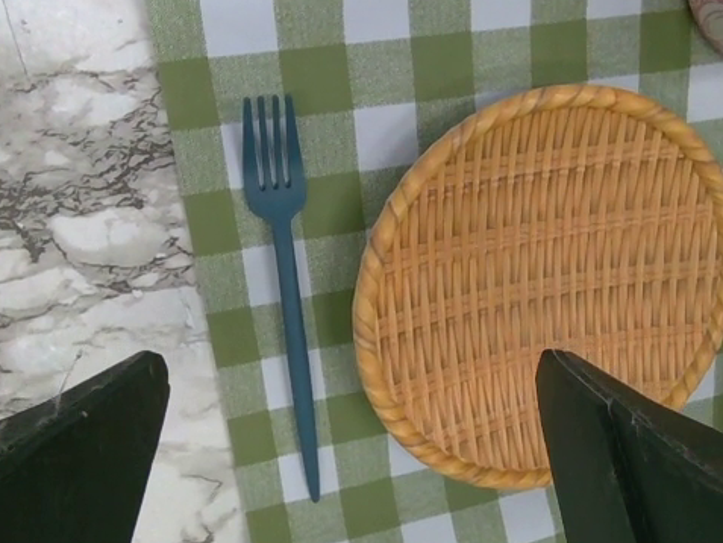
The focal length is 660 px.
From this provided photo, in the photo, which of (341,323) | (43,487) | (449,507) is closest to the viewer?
(43,487)

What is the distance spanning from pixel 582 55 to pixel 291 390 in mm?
185

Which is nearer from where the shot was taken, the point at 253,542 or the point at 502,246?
the point at 502,246

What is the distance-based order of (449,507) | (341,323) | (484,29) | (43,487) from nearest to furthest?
(43,487) → (484,29) → (341,323) → (449,507)

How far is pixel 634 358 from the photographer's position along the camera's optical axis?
30.1cm

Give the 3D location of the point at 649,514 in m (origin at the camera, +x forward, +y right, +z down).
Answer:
(0.088, 0.040, 0.034)

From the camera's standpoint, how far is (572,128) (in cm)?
25.6

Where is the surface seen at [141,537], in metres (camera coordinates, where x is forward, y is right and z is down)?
(0.289, -0.096, 0.117)

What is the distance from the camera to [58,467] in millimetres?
99

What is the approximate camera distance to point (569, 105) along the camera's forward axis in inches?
9.75

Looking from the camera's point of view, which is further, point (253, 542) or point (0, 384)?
point (253, 542)

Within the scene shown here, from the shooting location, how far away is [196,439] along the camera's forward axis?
28.1cm

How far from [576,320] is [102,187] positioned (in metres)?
0.206

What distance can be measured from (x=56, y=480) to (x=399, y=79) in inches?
7.72

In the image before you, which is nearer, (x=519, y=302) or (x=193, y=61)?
(x=193, y=61)

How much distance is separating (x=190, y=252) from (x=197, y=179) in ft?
0.095

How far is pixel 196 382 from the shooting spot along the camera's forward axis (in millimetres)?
273

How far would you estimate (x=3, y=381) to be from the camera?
10.07 inches

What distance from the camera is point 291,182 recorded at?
0.830ft

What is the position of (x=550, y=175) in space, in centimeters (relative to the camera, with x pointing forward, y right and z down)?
(26.5, 7.7, -3.9)

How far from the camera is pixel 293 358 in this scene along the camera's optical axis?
0.891 feet

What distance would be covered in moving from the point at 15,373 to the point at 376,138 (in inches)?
6.55

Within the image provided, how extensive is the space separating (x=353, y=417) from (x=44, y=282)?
0.449 ft
